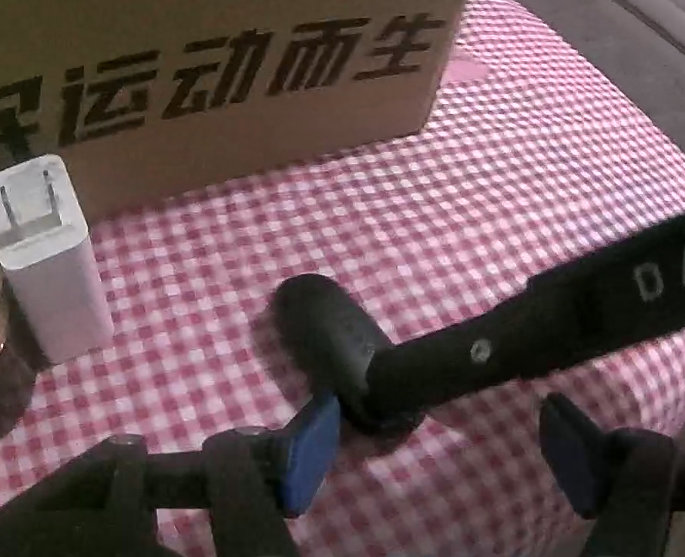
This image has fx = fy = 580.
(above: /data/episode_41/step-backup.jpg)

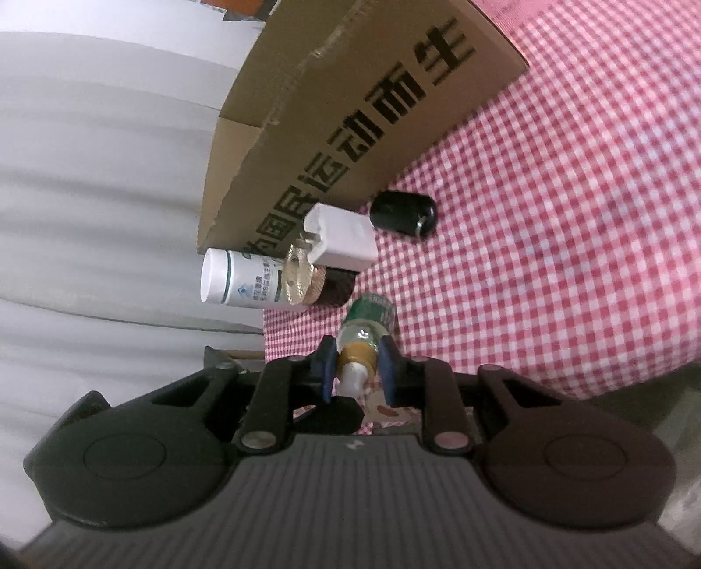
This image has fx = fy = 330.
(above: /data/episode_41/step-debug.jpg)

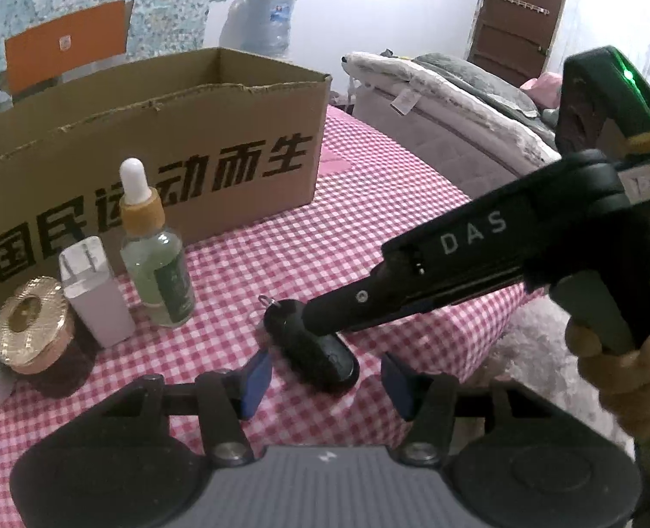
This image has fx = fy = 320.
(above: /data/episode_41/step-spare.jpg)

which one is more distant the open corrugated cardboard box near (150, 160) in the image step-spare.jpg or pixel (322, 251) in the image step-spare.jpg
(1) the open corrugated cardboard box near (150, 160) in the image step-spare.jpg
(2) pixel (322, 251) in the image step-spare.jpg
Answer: 2
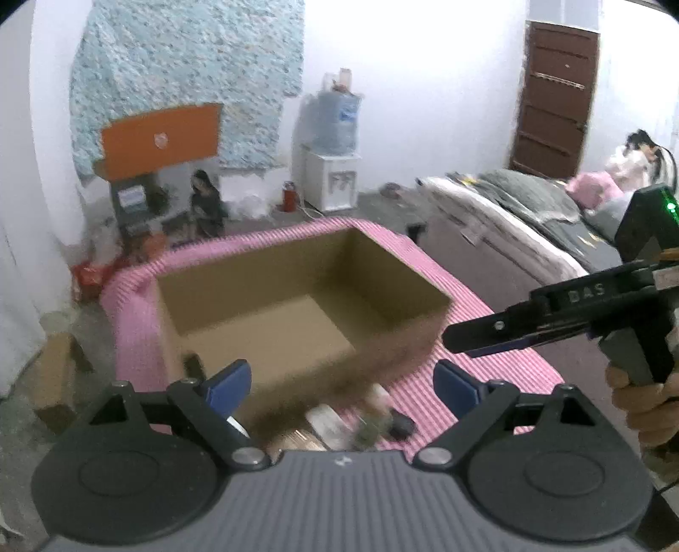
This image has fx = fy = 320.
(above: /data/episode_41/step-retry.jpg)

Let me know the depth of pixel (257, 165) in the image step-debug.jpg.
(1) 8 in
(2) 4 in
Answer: 1
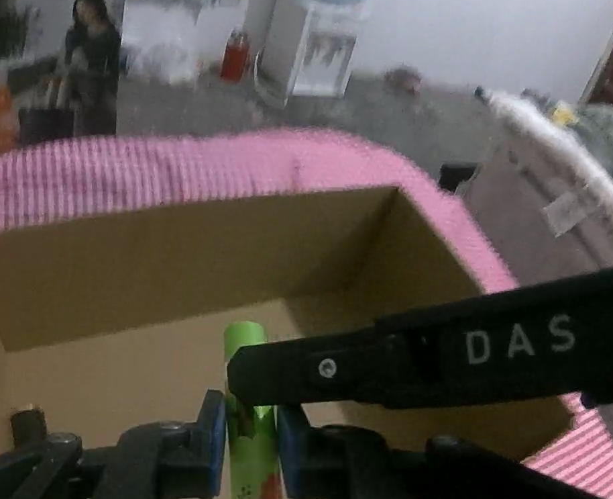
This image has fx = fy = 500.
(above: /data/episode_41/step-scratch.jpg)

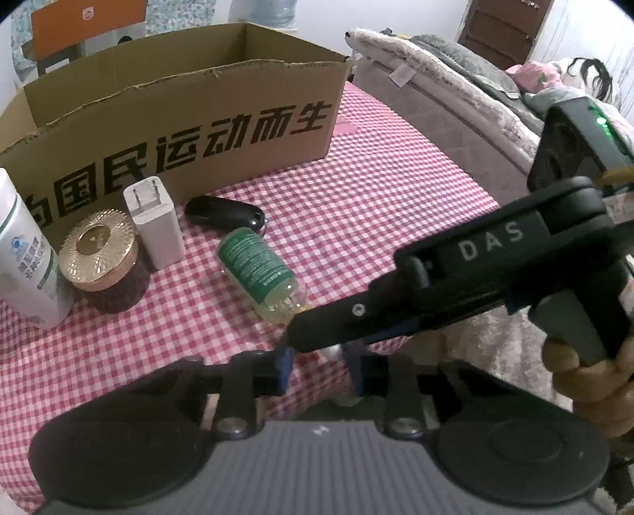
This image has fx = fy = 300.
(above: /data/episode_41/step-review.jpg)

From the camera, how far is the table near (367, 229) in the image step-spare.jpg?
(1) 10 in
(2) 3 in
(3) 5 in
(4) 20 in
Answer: 1
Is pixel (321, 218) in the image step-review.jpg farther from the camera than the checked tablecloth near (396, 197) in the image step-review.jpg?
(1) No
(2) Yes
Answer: 1
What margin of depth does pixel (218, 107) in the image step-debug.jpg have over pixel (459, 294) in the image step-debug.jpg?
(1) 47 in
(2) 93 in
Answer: 1
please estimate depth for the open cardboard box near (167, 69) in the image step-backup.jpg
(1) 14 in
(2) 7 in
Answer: 2
